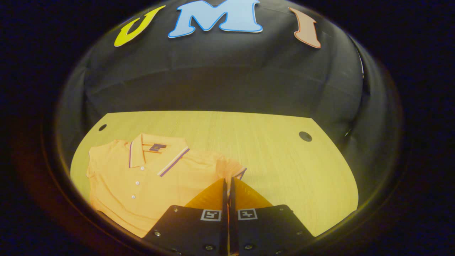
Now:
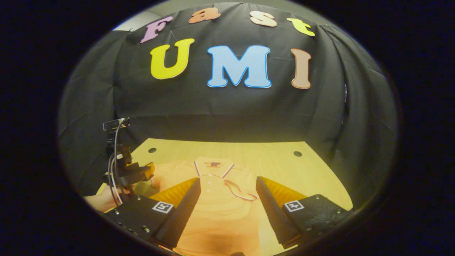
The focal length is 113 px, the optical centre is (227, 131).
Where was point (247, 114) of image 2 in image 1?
[224, 67]
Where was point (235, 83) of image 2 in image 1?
[206, 28]
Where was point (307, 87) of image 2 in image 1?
[316, 46]
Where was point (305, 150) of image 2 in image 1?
[315, 131]
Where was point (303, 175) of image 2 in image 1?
[315, 179]
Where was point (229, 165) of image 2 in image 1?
[179, 150]
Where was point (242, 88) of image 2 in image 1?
[217, 34]
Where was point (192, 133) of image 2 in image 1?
[149, 101]
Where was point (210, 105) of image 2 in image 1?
[169, 59]
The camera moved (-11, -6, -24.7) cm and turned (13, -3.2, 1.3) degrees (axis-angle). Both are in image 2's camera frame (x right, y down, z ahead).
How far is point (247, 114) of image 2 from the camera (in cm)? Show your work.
Match in image 1: (224, 67)
Lens distortion: too large to triangulate
Estimated depth: about 63.2 cm
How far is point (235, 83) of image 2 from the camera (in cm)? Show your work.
Match in image 1: (206, 28)
Lens distortion: too large to triangulate
Estimated depth: about 56.8 cm
